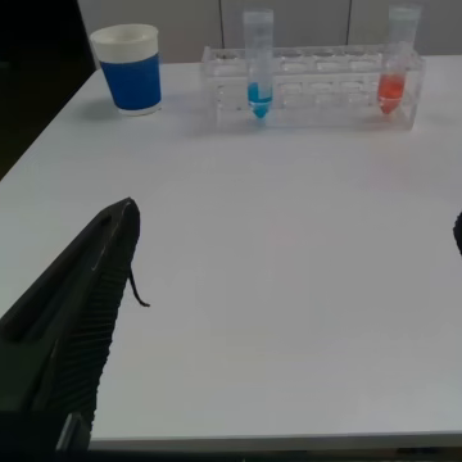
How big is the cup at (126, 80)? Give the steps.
True size ~ 10.9 cm
Edge pixels: (123, 24), (128, 114)
Size in the image = sqrt((128 - 123)**2 + (114 - 24)**2) = 90 px
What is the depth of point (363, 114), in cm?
48.0
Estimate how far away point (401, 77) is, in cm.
44.4
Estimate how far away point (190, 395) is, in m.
0.237
